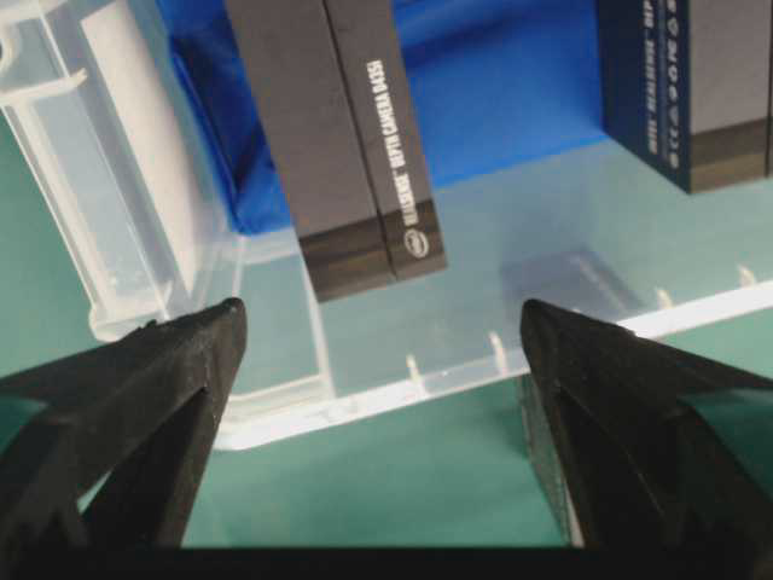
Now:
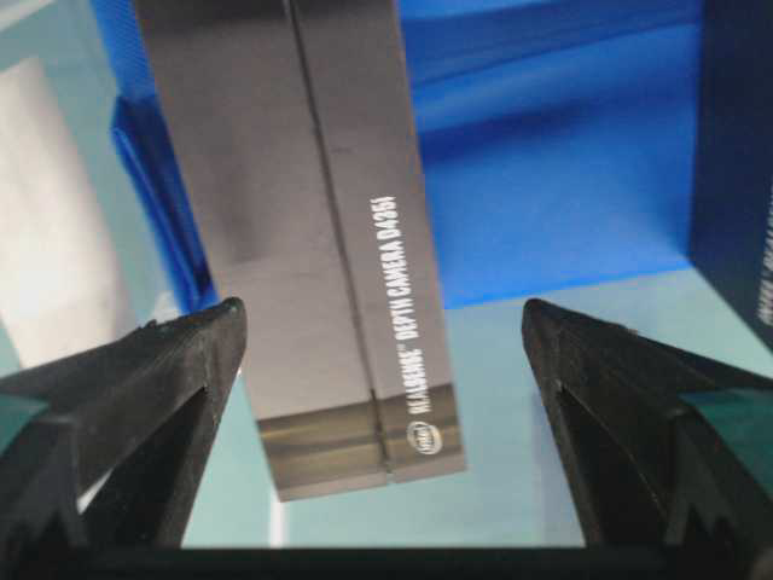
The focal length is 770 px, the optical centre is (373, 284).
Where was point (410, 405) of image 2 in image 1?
[404, 218]
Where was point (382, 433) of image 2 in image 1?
[387, 242]
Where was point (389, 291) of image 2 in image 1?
[383, 131]
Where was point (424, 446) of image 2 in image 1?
[416, 250]
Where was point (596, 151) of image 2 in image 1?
[525, 53]
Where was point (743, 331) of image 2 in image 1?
[648, 178]
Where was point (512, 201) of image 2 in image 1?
[467, 97]
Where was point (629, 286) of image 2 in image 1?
[563, 160]
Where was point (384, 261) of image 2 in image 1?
[379, 108]
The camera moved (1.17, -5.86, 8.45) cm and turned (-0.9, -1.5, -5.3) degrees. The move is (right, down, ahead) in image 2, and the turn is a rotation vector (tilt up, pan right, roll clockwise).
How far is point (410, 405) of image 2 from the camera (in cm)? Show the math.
Match in image 1: (404, 218)
Lens distortion: small
Corrected for the turn = (404, 218) rotated by (0.9, 1.5, 5.3) degrees = (431, 210)
Disparity in y = 210 - 405 = -195 px
Pixels from centre = 210 - 284 = -74 px
Depth = (focal length × move down - pixels from centre × move ahead) / disparity = (770 × (-5.86) - (-74) × 8.45) / (-195) = (-4512.2 - (-625.3)) / (-195) = -3886.9 / (-195) = 19.9 cm
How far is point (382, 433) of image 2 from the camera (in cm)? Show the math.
Match in image 1: (387, 242)
Lens distortion: small
Corrected for the turn = (387, 242) rotated by (0.9, 1.5, 5.3) degrees = (412, 232)
Disparity in y = 232 - 433 = -201 px
Pixels from centre = 232 - 284 = -52 px
Depth = (focal length × move down - pixels from centre × move ahead) / disparity = (770 × (-5.86) - (-52) × 8.45) / (-201) = (-4512.2 - (-439.4)) / (-201) = -4072.8 / (-201) = 20.3 cm
